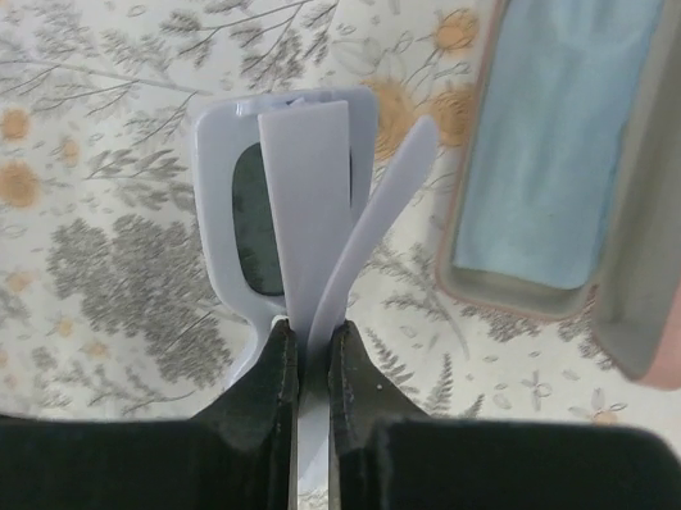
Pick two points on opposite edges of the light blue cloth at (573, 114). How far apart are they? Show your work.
Actual span: about 6.1 cm
Endpoints: (486, 93), (623, 127)
Apparent span = sqrt((623 - 486)^2 + (127 - 93)^2) = 141 px
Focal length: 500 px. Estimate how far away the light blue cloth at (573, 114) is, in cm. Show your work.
Distance = focal length * actual span / apparent span = 500 * 6.1 / 141 = 21.6 cm
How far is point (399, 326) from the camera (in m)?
0.268
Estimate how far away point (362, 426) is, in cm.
7.3
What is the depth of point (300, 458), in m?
0.152
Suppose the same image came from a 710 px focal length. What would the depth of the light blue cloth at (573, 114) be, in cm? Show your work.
Distance = focal length * actual span / apparent span = 710 * 6.1 / 141 = 30.7 cm
